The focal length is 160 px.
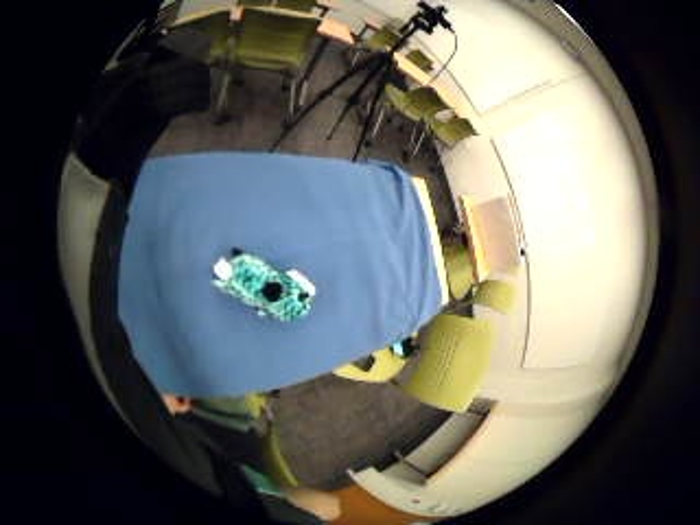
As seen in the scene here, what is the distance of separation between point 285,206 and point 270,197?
3.3cm

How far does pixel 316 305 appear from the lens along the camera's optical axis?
0.992 feet

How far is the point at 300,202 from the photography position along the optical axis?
0.303 m

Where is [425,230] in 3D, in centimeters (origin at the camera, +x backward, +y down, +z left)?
(-48.5, -6.8, -21.6)

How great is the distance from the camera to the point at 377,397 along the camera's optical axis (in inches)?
54.16

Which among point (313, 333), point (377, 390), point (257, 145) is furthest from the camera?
point (377, 390)

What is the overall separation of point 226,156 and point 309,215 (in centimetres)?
20.4

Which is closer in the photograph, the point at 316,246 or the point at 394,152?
the point at 316,246

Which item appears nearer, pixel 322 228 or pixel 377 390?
pixel 322 228

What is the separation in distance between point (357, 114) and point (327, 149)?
66.6 cm

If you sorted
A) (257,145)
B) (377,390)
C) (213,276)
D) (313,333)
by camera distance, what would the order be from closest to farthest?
(213,276)
(313,333)
(257,145)
(377,390)

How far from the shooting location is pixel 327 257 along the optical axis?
0.323m

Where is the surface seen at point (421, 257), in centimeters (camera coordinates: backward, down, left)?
(-47.1, 1.3, -19.5)

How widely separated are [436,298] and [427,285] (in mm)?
80

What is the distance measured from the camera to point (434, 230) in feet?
1.747

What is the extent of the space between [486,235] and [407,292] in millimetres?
774

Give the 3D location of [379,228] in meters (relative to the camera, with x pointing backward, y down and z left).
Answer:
(-0.398, -0.059, -0.059)

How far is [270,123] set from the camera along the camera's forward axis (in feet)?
3.033

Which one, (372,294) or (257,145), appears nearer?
(372,294)

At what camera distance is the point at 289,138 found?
1012 millimetres

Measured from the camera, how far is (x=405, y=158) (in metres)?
1.687

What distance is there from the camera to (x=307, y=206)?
309 millimetres

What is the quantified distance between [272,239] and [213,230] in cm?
10.5
